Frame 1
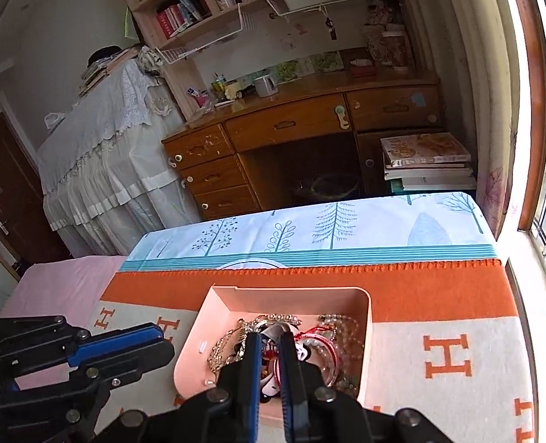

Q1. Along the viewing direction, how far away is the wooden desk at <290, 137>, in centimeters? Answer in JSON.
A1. {"answer_cm": 104.2}

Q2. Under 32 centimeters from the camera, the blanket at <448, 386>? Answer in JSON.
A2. {"answer": true}

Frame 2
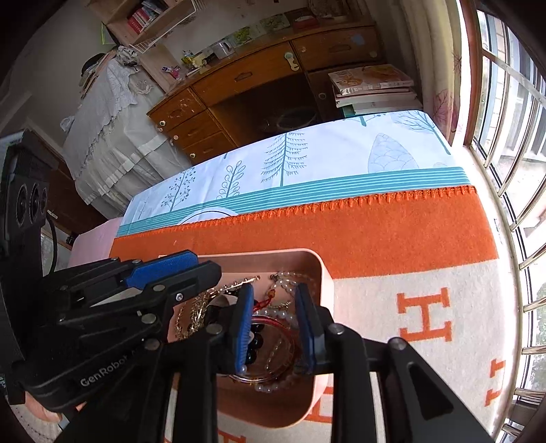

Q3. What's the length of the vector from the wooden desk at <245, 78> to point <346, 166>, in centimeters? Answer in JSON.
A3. {"answer_cm": 78.4}

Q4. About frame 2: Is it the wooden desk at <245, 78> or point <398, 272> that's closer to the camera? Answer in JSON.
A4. {"answer": "point <398, 272>"}

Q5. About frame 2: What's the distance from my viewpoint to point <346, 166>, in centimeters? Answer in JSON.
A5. {"answer_cm": 21.4}

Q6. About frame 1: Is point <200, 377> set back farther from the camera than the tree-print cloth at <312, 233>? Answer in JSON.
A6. {"answer": false}

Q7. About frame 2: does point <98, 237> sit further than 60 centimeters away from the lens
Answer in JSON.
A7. {"answer": true}

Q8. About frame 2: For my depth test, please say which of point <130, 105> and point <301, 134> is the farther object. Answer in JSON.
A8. {"answer": "point <130, 105>"}

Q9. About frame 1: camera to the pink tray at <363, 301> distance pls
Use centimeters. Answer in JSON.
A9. {"answer_cm": 23.6}

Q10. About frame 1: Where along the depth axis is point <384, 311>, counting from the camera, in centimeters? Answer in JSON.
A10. {"answer_cm": 25.6}

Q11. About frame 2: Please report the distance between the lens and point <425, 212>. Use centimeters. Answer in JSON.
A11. {"answer_cm": 15.2}

